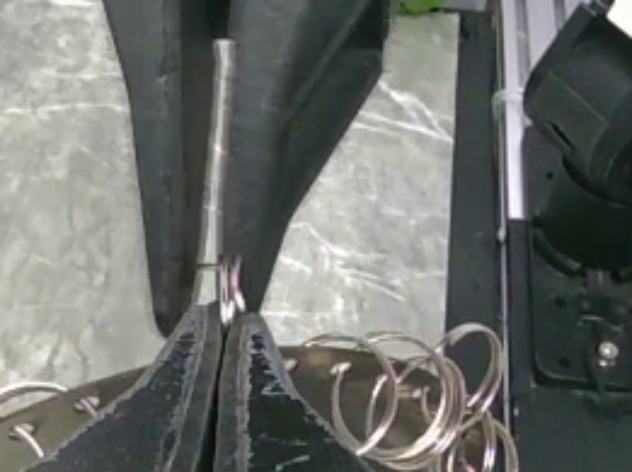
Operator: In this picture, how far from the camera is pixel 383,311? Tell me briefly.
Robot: Pixel 383,311 appears at a camera distance of 52.4 cm.
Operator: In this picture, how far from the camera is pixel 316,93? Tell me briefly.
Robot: Pixel 316,93 appears at a camera distance of 18.8 cm.
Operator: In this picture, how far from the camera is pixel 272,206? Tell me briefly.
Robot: Pixel 272,206 appears at a camera distance of 16.1 cm.
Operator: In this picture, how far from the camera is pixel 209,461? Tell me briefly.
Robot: Pixel 209,461 appears at a camera distance of 9.4 cm.
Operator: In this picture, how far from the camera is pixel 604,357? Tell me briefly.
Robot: Pixel 604,357 appears at a camera distance of 49.1 cm.
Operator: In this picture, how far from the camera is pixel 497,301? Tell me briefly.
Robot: Pixel 497,301 appears at a camera distance of 53.7 cm.
